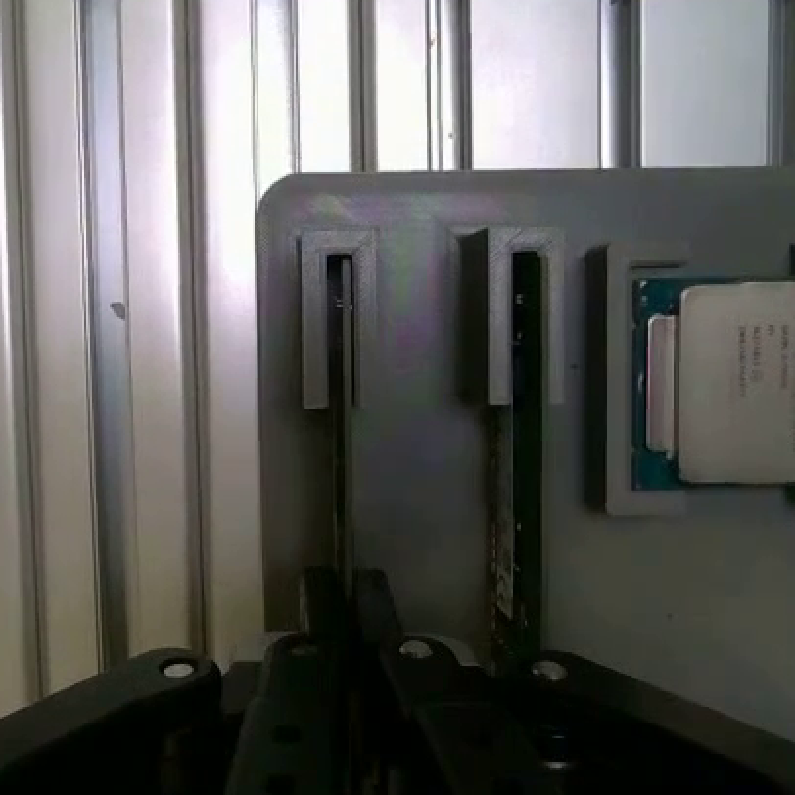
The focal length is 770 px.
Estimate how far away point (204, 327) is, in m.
0.181
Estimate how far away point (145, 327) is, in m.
0.181
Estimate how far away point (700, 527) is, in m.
0.173
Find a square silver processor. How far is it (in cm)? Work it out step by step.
Pixel: (770, 414)
Endpoints: (770, 282), (770, 482)
Apparent size = 482 − 282 = 200 px
True size ≈ 4.2 cm
Depth = focal length × true size ÷ apparent size = 770 × 4.2 ÷ 200 = 16.2 cm
